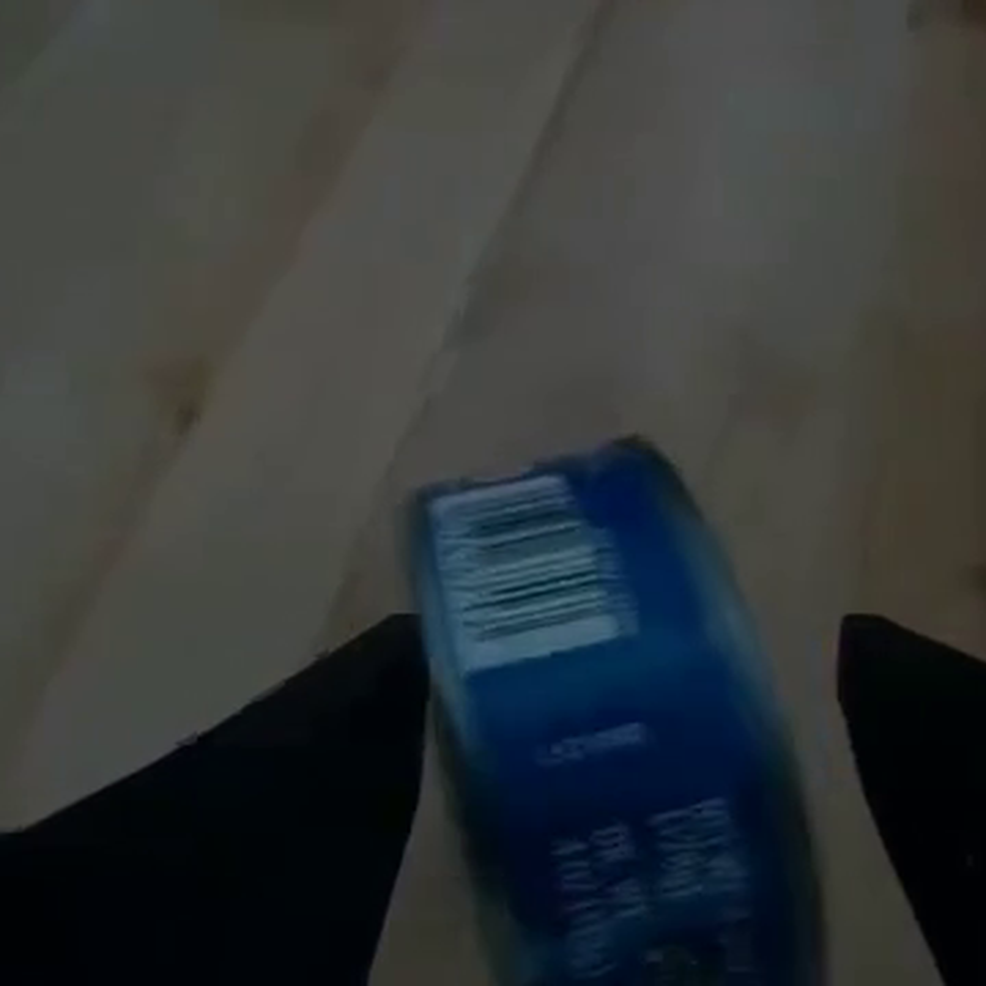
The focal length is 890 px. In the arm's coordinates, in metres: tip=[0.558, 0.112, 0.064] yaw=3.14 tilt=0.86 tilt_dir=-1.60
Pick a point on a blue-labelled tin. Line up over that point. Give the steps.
Blue-labelled tin: pixel (623, 779)
Where the gripper would land: (641, 650)
Gap right in the image: about -0.004 m
Gap up in the image: about -0.018 m
Image right, in the arm's axes = (cos(yaw), sin(yaw)) = (cos(3.14), sin(3.14)) = (-1.000, 0.002)
Image up, in the arm's axes = (-sin(yaw), cos(yaw)) = (-0.002, -1.000)
Move = gap right * image right + gap up * image up = -0.004 * (-1.000, 0.002) + (-0.018) * (-0.002, -1.000) = (0.004, 0.018) m
Goal = tip + move = (0.558, 0.112) + (0.004, 0.018) = (0.562, 0.130) m
Distance to move = sqrt(0.004^2 + 0.018^2) = 0.018 m
Lined up to begin with (within 0.02 m)? 0.018 < 0.02, so yes
